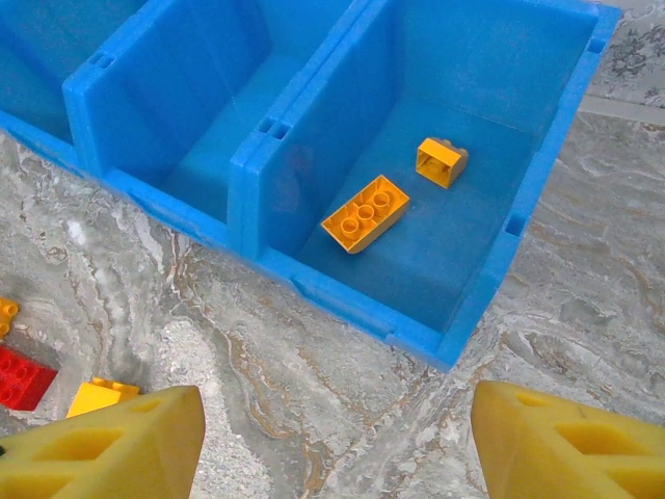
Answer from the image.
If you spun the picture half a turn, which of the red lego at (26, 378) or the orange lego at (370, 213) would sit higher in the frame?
the red lego
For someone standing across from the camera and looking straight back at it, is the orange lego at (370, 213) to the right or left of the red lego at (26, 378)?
left
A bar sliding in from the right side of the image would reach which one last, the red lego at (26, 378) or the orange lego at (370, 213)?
the red lego
